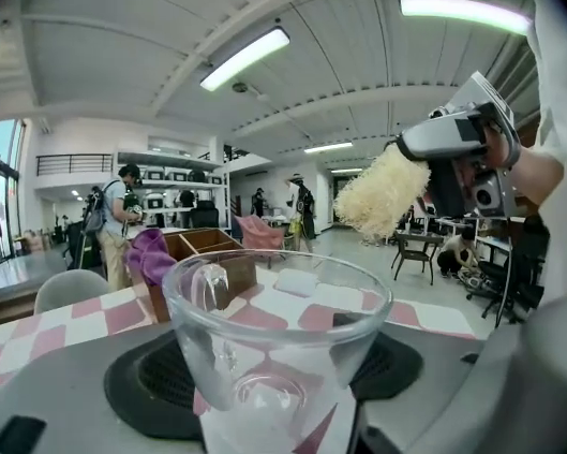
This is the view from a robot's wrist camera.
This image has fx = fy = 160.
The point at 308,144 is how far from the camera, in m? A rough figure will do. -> around 4.4 m
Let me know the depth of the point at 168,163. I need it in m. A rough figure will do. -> around 2.3 m
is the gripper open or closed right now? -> The gripper at upper right looks closed on a pale, fluffy item.
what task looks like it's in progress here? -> It looks like someone is using hand-held grippers to handle items at a table, possibly to clean one of them.
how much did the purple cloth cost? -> Can't tell from the photo.
